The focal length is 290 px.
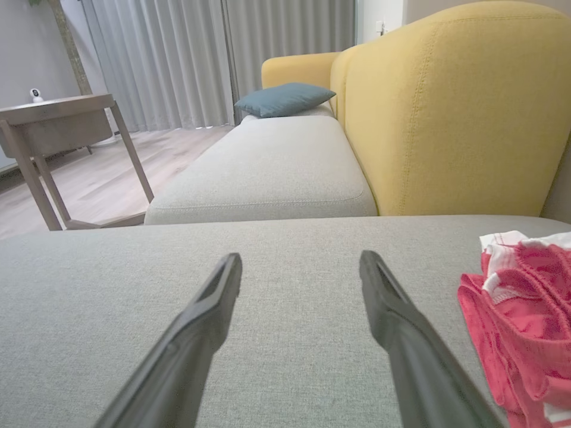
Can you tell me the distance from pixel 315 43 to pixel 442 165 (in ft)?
11.142

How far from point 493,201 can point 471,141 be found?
0.136 meters

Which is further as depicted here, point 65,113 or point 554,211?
point 65,113

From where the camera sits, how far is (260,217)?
65.9 centimetres

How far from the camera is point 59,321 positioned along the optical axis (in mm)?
304

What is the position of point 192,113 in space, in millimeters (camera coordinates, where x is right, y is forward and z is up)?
(-1156, 3776, 1249)

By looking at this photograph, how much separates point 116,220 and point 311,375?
4.575 feet

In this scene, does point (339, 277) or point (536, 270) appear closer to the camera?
point (536, 270)

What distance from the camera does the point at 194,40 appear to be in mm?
3446

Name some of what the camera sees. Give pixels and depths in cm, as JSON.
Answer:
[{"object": "garment", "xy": [564, 321], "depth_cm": 17.9}]

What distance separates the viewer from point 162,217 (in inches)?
27.17

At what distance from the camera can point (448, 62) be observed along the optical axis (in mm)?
469

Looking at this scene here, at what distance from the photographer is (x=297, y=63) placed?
266.8 centimetres

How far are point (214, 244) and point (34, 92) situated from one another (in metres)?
3.272

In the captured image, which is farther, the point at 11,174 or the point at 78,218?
the point at 11,174

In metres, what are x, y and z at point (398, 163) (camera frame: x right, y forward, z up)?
(0.222, 0.578, 0.100)

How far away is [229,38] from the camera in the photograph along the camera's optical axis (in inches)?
134.77

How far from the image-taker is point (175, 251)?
413mm
